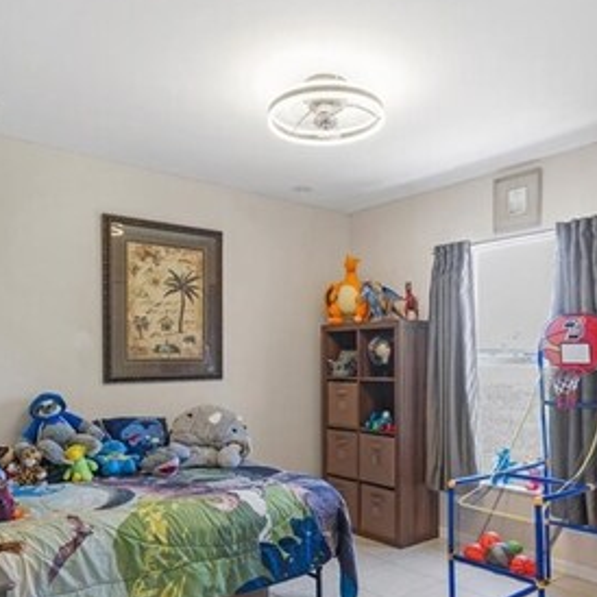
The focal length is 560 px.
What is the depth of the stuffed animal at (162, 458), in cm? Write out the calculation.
Edges: (140, 466), (189, 454)
Physical span ≈ 30.9 cm
Span in pixels = √((189 − 140)² + (466 − 454)²) = 50 px
Depth = focal length × physical span ÷ span in pixels = 560 × 30.9 ÷ 50 = 346.1 cm
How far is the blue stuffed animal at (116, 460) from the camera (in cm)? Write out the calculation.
Edges: (94, 459), (138, 459)
Physical span ≈ 26.3 cm
Span in pixels = 138 − 94 = 44 px
Depth = focal length × physical span ÷ span in pixels = 560 × 26.3 ÷ 44 = 334.7 cm
